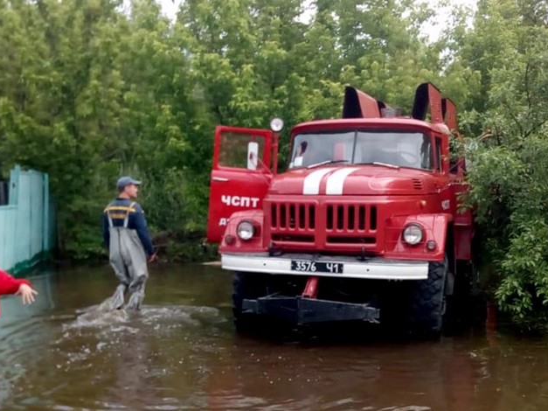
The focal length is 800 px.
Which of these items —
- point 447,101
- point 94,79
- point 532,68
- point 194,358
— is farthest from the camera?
point 94,79

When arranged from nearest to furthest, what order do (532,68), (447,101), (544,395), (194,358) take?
(544,395) < (194,358) < (532,68) < (447,101)

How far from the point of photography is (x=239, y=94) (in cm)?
1565

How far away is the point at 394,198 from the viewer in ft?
27.5

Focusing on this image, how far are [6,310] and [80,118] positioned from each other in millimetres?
7225

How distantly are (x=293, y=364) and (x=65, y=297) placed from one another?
5.50 metres

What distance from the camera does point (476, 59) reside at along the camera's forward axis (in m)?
16.1

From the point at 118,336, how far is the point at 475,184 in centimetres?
439

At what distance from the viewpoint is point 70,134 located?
674 inches

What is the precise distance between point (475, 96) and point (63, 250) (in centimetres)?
957

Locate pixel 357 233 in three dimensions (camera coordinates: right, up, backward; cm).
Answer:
(86, -29, -829)

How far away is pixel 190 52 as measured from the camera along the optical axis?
1641cm

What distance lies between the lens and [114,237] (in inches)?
380

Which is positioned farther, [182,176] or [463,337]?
[182,176]

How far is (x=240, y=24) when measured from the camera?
1636 centimetres

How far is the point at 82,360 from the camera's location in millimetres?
7758

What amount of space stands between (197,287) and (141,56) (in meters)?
6.06

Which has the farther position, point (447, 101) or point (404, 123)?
point (447, 101)

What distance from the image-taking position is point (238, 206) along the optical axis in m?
9.98

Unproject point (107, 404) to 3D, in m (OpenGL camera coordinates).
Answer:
(-1.30, -1.56, -6.26)

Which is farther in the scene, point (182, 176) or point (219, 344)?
point (182, 176)

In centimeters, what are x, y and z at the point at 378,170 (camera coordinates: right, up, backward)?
(114, 38, -890)

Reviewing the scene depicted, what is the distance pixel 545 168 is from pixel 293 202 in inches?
116
